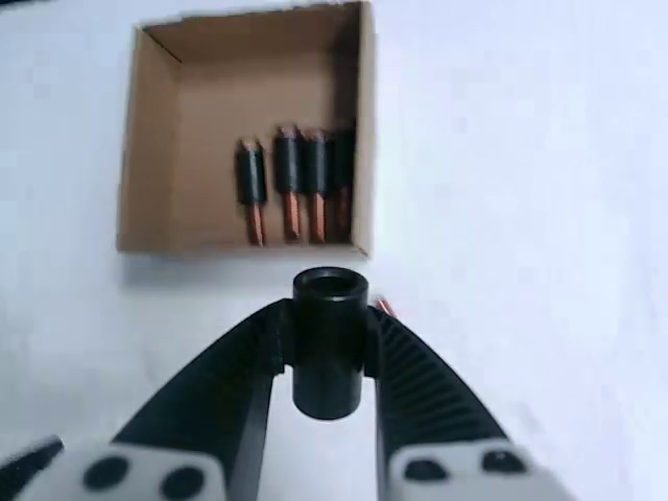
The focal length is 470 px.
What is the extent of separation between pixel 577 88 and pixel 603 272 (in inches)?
4.54

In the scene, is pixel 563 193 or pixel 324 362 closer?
pixel 324 362

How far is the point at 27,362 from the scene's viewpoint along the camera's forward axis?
1.141ft

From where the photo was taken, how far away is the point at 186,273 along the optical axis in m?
0.331

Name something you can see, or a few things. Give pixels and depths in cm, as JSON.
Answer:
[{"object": "upright black sleeve", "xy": [329, 365], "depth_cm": 12.9}]

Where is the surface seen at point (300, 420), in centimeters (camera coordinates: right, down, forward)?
(-2.8, 10.9, 30.4)

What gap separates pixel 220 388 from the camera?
0.323ft

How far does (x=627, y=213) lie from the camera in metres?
0.279

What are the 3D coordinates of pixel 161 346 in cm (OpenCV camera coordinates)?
(-12.7, 6.6, 32.9)

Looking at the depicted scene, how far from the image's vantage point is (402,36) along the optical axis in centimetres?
32.1

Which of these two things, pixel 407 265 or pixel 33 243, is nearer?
pixel 407 265

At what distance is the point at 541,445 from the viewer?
0.275 m

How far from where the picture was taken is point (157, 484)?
0.070 metres

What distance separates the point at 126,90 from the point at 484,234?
284mm

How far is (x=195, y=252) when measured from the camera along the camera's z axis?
0.945 feet

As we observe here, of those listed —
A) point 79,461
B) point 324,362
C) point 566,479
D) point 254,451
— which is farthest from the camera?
point 566,479

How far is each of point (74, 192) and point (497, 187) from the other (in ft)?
1.005

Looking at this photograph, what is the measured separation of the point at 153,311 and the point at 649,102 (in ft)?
1.141
